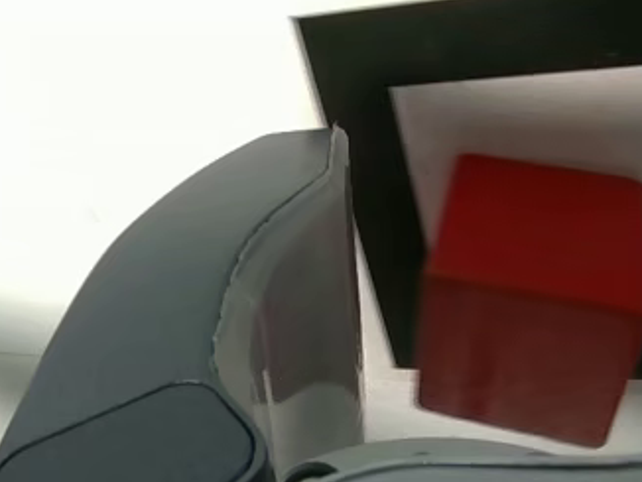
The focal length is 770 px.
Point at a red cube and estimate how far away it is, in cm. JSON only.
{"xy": [534, 305], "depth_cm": 13.6}
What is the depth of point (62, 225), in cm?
22.2
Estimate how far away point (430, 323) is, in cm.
14.7
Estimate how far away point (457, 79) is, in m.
0.159
